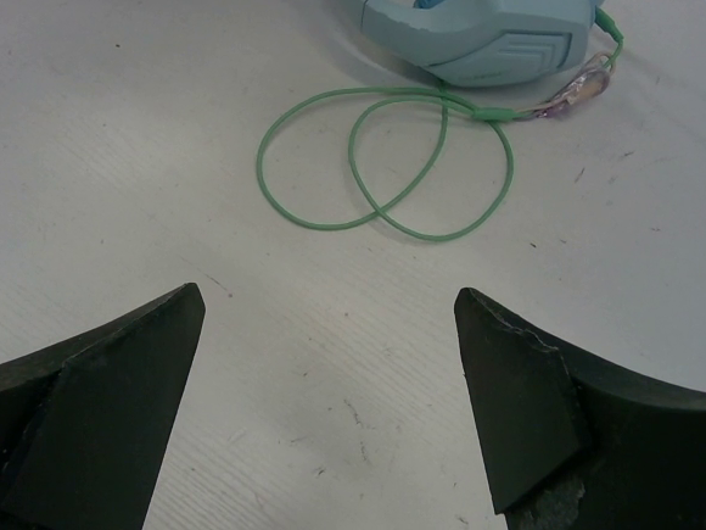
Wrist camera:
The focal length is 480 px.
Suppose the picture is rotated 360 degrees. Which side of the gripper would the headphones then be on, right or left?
Right.
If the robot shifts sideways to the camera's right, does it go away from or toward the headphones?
Toward.
